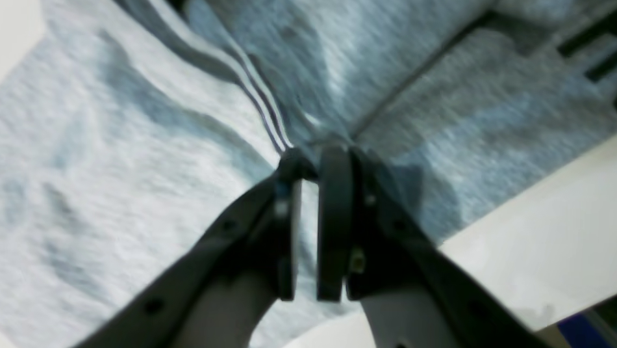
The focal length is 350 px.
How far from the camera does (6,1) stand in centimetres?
16.0

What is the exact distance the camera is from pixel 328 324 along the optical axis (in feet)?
0.600

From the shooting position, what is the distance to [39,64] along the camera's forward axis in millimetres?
166

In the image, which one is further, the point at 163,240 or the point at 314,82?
the point at 163,240

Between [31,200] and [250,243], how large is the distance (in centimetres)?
16.7

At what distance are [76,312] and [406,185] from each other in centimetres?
20.6

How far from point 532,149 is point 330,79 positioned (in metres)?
0.082

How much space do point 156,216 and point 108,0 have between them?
0.314 ft

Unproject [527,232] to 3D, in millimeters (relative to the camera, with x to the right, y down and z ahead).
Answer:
(96, 26, 150)

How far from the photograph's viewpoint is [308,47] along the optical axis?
0.126 m

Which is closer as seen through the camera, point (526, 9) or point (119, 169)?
point (526, 9)

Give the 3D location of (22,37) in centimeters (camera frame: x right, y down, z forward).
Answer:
(-12.7, -6.0, 16.4)

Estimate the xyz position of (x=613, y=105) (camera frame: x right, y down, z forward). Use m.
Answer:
(0.108, -0.024, 0.120)

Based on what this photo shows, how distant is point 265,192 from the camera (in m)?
0.099

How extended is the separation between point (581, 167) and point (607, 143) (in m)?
0.012

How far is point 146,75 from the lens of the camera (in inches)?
5.68

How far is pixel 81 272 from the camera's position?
20.0 centimetres

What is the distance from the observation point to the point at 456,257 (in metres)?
0.159

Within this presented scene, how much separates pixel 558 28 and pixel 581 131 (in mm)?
38

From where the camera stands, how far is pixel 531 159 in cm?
13.4
